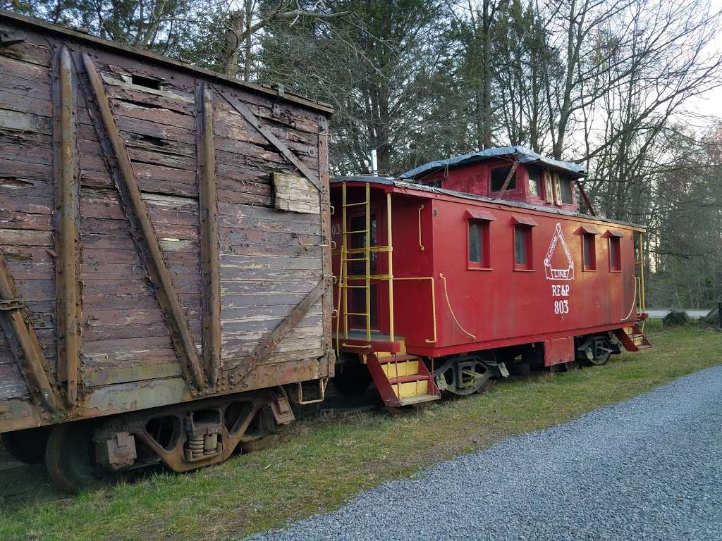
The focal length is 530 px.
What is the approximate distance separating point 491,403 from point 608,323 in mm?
5531

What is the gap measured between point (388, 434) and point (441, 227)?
3.04 meters

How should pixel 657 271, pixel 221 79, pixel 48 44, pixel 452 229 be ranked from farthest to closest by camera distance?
pixel 657 271 → pixel 452 229 → pixel 221 79 → pixel 48 44

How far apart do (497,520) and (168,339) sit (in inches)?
120

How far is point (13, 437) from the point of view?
16.7ft

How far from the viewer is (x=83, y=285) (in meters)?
4.15

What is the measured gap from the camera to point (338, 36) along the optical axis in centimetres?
1166

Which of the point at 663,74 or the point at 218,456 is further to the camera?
the point at 663,74

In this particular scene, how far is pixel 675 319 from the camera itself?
19328 millimetres

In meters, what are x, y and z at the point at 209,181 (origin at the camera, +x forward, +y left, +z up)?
(4.91, 1.42, 0.83)

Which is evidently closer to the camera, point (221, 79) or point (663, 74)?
point (221, 79)

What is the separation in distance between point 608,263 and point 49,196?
438 inches

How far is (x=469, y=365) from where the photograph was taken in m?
8.46

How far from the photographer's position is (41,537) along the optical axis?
3.55m

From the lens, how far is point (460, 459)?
5055 millimetres

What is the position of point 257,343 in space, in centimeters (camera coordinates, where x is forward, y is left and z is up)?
(523, 104, -73)

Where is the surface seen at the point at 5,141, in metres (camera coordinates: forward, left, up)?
(3.89, 2.63, 0.96)

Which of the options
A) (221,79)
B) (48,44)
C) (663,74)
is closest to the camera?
(48,44)

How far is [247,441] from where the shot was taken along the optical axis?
5.60 metres

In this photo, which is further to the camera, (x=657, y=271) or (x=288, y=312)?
(x=657, y=271)

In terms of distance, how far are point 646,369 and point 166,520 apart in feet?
31.1

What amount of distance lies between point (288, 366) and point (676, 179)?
64.4 feet

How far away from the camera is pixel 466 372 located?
8.35 m
